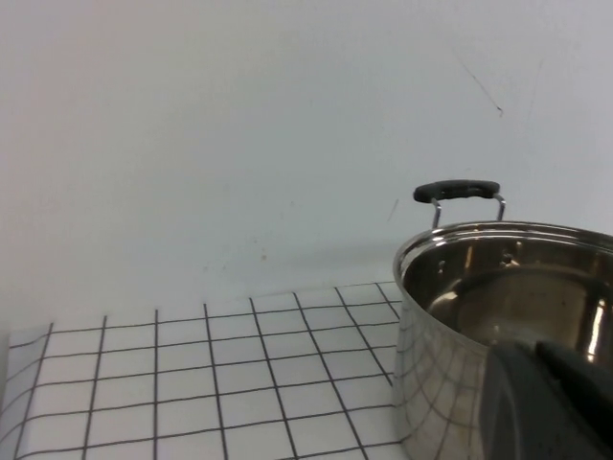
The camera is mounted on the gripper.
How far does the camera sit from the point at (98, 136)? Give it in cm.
50.7
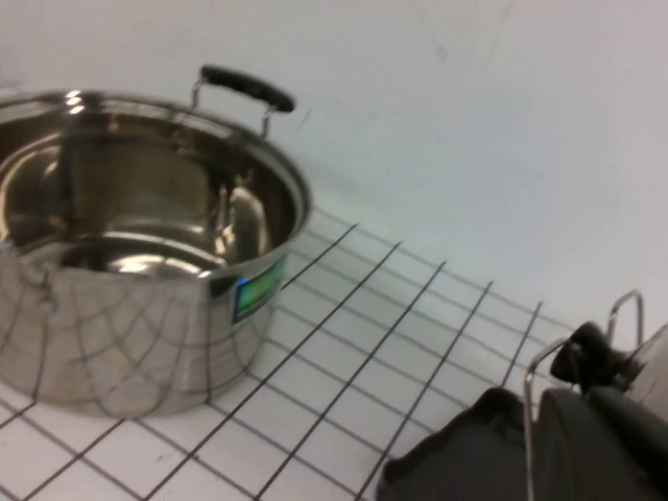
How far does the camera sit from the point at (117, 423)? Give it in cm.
38.8
